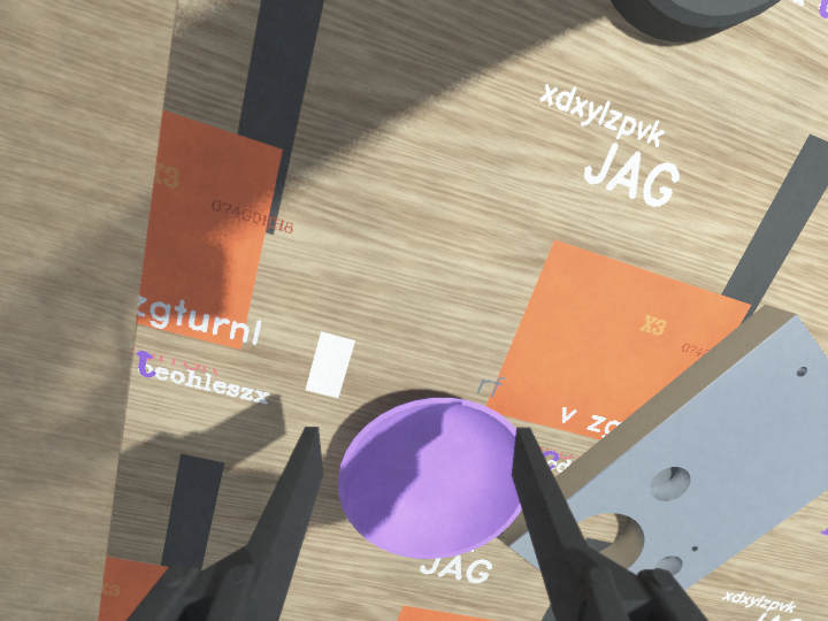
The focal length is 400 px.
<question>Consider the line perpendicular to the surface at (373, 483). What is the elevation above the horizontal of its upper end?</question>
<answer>56°</answer>
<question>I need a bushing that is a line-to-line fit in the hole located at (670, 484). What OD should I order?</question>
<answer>0.9 inches</answer>
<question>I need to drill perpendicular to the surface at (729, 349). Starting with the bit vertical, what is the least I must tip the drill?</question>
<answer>90°</answer>
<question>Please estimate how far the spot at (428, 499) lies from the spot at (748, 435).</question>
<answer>7.2 inches</answer>
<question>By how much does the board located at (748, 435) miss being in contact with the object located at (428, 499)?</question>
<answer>0.6 inches</answer>
